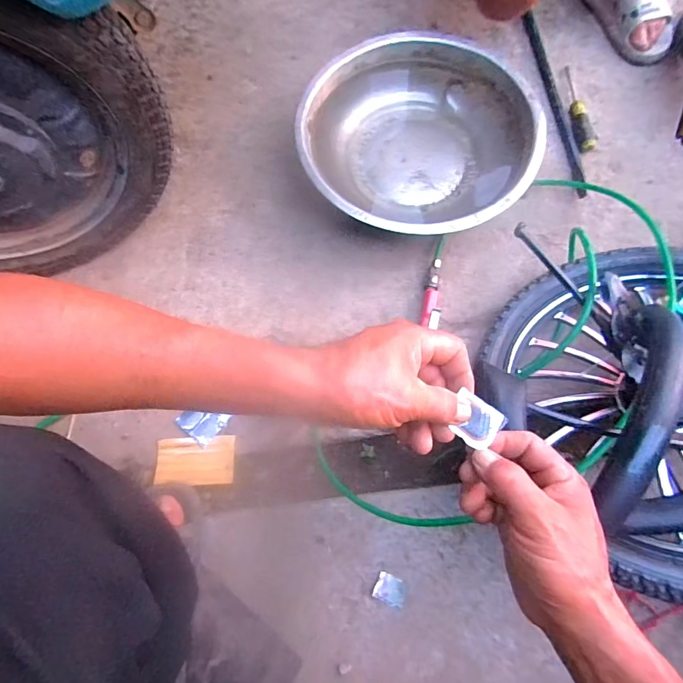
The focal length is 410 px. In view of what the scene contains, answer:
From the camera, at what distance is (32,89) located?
449mm

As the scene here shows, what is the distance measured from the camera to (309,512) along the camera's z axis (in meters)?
0.560

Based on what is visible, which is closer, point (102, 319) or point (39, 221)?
point (102, 319)

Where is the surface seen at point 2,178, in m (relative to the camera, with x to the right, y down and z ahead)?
(-0.395, -0.190, 0.483)

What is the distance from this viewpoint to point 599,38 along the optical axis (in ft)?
2.754

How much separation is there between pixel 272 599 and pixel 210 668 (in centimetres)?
10.7

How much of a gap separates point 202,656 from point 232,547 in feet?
0.410

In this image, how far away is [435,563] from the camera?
0.557 meters

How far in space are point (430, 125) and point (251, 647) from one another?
83.6cm

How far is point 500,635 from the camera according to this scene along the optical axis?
529mm

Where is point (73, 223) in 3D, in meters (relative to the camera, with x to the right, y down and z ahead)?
(-0.396, -0.174, 0.613)

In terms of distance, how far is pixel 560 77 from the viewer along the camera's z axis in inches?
31.25

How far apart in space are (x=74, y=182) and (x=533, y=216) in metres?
0.701

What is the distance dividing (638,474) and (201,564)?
51.0cm

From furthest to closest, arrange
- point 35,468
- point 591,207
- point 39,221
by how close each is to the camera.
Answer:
point 591,207
point 39,221
point 35,468

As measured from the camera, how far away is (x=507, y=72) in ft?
2.151

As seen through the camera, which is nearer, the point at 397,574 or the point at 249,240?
the point at 397,574

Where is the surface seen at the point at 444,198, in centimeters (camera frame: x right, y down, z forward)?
(17.2, -24.0, 69.7)

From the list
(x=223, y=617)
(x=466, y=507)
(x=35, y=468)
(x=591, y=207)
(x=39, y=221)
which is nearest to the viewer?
(x=35, y=468)

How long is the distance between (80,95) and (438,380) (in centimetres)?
51.4

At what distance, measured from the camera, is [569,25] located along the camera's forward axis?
0.848 metres

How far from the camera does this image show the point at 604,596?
0.249 meters

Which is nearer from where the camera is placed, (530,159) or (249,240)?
(530,159)
